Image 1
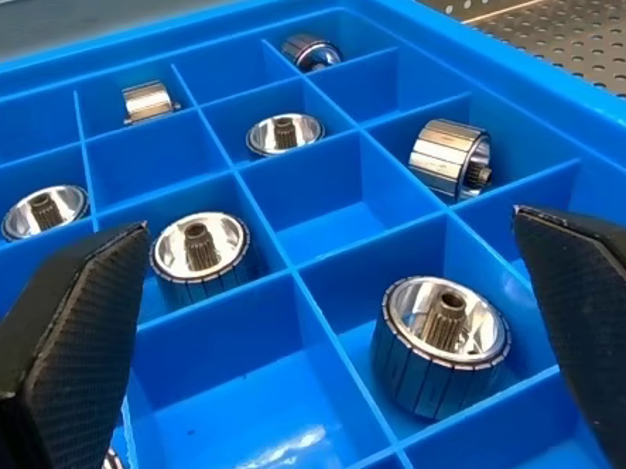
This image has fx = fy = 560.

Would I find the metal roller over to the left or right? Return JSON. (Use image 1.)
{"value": "right"}
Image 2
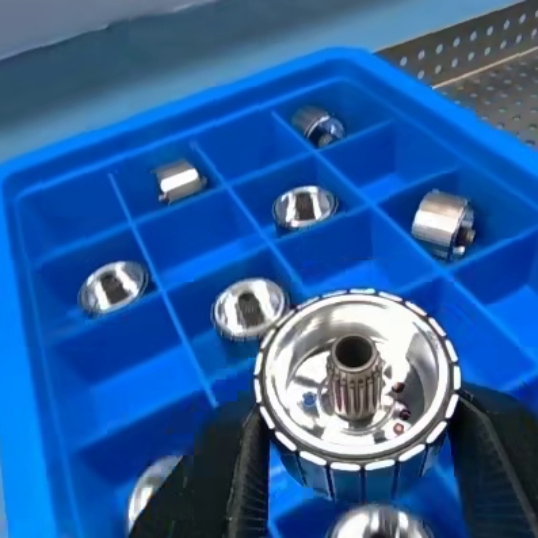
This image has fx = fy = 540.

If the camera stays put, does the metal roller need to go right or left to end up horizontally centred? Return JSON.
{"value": "left"}
